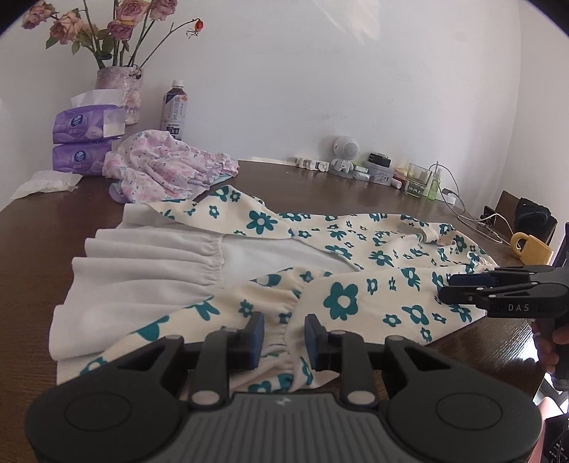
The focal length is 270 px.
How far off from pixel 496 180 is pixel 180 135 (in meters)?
1.77

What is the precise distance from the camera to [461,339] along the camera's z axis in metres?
0.20

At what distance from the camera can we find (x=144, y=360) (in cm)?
7.7

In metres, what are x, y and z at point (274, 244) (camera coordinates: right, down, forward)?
(-0.011, -0.014, 0.282)

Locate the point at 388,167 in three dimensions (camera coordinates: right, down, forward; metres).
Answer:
(0.373, -0.326, 0.862)

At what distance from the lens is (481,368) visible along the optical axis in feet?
0.56

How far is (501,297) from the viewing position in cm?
17.0

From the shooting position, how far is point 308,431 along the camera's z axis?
0.05 meters

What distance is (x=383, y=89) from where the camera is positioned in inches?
29.58

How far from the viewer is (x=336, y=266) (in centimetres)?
27.0

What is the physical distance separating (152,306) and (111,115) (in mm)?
426

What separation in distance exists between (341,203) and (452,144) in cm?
93.0

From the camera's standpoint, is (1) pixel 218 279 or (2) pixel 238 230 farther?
(2) pixel 238 230

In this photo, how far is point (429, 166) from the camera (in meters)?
1.00

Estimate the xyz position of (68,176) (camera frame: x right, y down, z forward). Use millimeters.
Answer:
(-403, -152, 352)

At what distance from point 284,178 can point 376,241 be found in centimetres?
32.1

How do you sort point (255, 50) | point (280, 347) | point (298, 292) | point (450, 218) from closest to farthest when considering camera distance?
point (280, 347) → point (298, 292) → point (255, 50) → point (450, 218)

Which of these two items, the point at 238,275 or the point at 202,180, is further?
the point at 202,180

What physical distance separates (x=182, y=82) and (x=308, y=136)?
16.46 inches

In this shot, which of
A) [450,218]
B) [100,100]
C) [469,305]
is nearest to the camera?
[469,305]

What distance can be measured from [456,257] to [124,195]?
0.52 meters

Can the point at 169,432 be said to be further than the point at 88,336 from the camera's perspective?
No

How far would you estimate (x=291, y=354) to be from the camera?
0.14 metres
